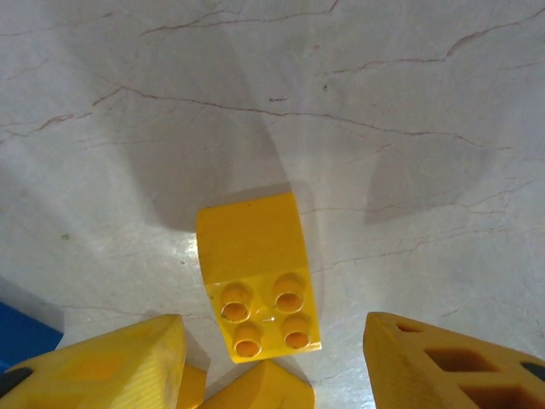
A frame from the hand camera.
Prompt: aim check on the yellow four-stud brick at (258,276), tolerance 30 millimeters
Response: yes

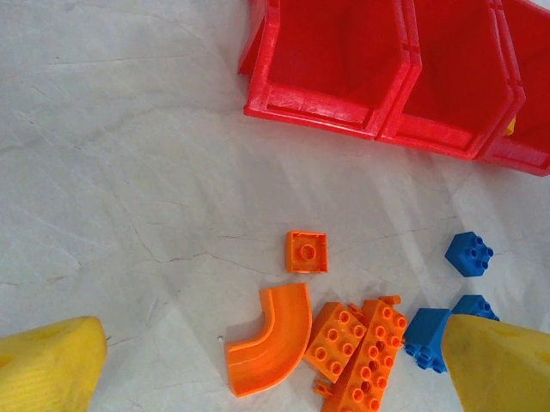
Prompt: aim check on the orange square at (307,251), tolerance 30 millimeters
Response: no

